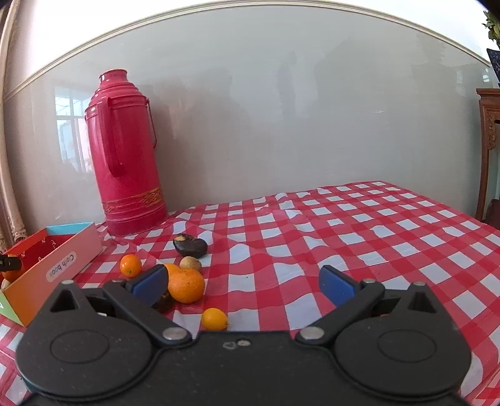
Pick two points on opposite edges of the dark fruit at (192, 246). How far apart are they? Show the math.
Physical size ≈ 4.9 cm
Opposite edges: (173, 244), (207, 248)
Size in the image = sqrt((207 - 173)^2 + (248 - 244)^2) = 34 px
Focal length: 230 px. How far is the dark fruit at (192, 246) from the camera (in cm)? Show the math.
Depth = focal length * physical size / size in the image = 230 * 4.9 / 34 = 33.1 cm
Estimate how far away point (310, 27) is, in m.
0.463
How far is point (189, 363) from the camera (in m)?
0.045
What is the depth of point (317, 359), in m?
0.046
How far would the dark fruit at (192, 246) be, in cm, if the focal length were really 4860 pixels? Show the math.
Depth = focal length * physical size / size in the image = 4860 * 4.9 / 34 = 700.4 cm
